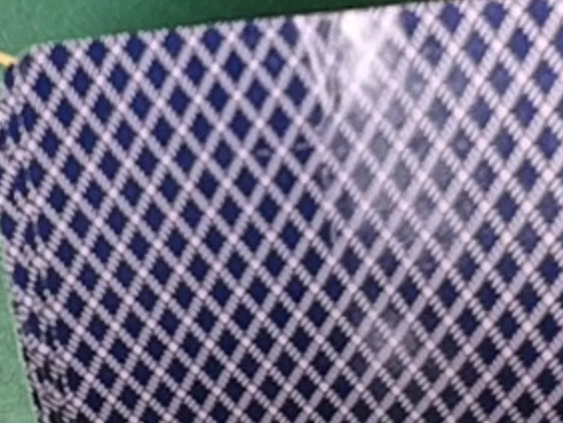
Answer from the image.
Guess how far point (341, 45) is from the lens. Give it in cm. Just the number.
6.3

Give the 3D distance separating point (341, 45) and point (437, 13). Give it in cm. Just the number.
1.0

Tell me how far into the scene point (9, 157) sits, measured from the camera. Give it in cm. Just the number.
7.4

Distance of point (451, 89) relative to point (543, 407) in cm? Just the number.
3.5

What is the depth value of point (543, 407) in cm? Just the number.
6.6

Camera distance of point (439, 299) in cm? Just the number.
6.6

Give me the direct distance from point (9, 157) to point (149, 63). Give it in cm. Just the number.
2.1

